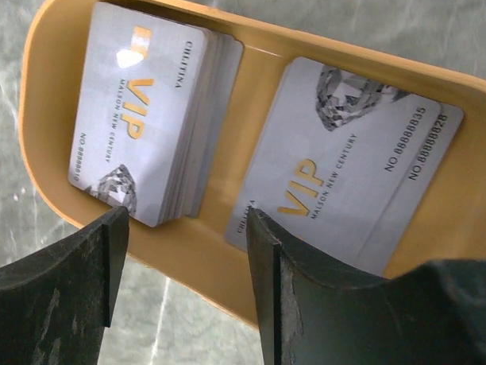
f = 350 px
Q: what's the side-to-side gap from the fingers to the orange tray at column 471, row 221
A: 10.4 cm right
